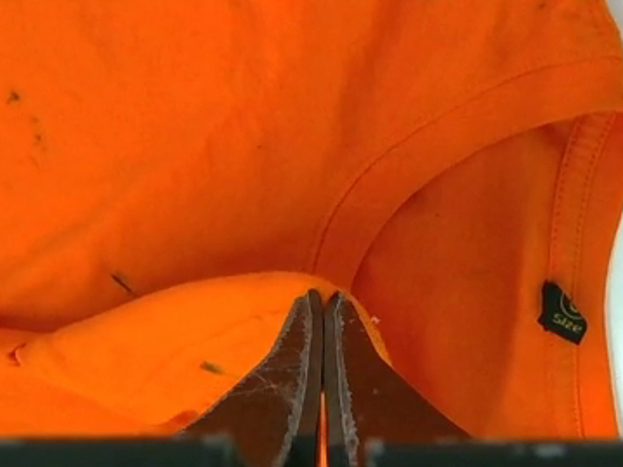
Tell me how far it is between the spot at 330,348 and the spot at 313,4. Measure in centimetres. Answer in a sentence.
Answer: The 3D distance between the spot at 330,348 and the spot at 313,4 comes to 15.4 centimetres.
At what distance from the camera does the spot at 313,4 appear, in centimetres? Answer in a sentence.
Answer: The spot at 313,4 is at a depth of 23.3 centimetres.
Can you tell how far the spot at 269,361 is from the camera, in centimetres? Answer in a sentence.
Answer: The estimated depth of the spot at 269,361 from the camera is 10.7 centimetres.
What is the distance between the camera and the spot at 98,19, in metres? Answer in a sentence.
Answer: Seen from the camera, the spot at 98,19 lies at a depth of 0.258 metres.
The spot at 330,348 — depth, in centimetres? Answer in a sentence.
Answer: From the viewpoint of this photo, the spot at 330,348 is 11.5 centimetres away.
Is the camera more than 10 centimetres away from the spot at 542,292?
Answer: Yes.
